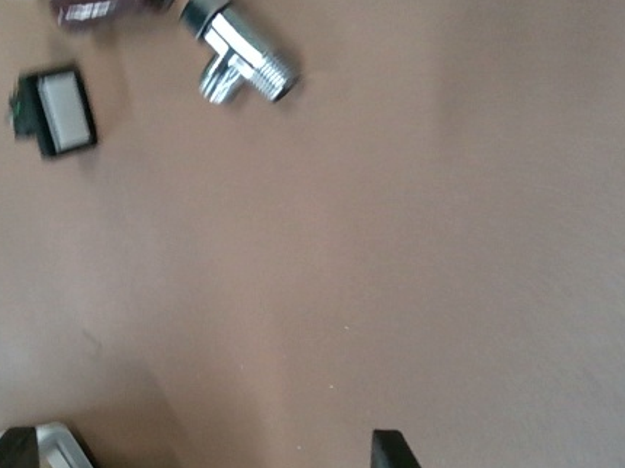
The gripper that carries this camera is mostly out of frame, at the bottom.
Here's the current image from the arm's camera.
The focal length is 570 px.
Input: Alignment to the chrome fitting @ <239, 45>, two components please: lateral and vertical. Answer in inches.
Output: right 0.4, up 5.6
Input: How far is the chrome fitting @ <239, 45> in front of your fingers, counting only the direction they point? Answer in inches. Just the number.
Output: 3.8
